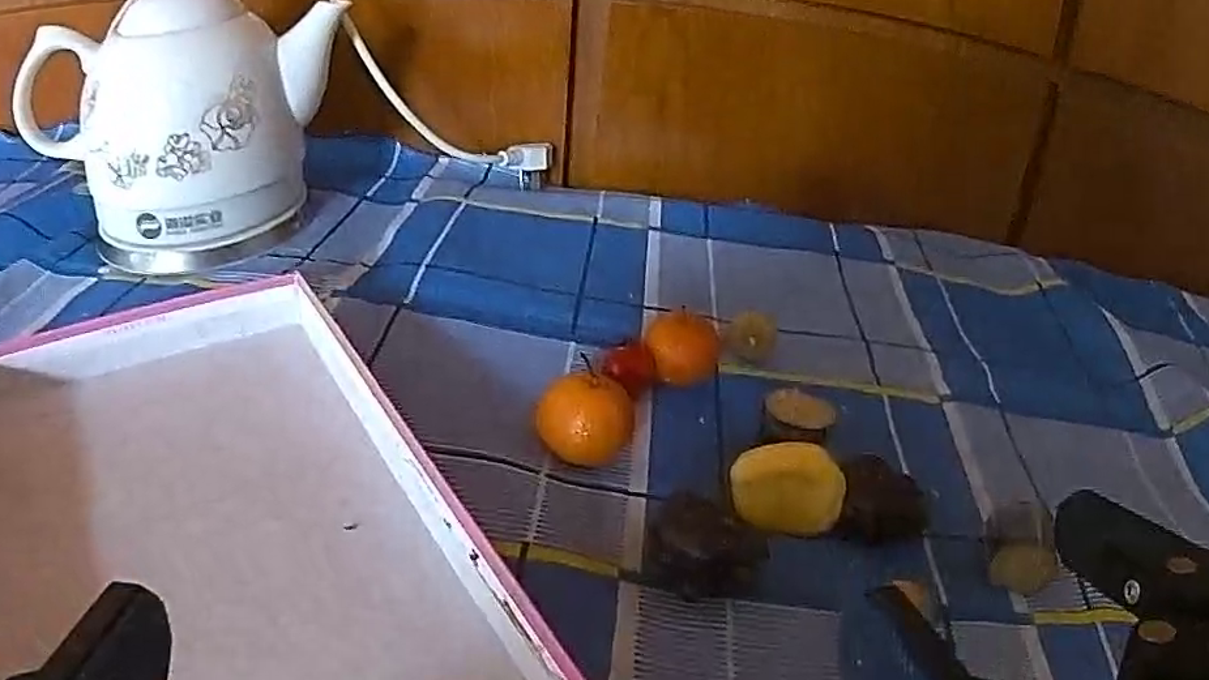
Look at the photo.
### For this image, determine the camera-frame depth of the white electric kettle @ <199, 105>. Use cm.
The camera is separated from the white electric kettle @ <199, 105> by 43.0cm.

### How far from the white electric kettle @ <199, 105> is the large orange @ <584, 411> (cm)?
Between the large orange @ <584, 411> and the white electric kettle @ <199, 105>, the distance is 28.8cm.

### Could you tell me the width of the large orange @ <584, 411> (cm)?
The true width of the large orange @ <584, 411> is 4.1cm.

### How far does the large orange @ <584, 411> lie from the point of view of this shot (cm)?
The distance from the camera to the large orange @ <584, 411> is 33.2cm.

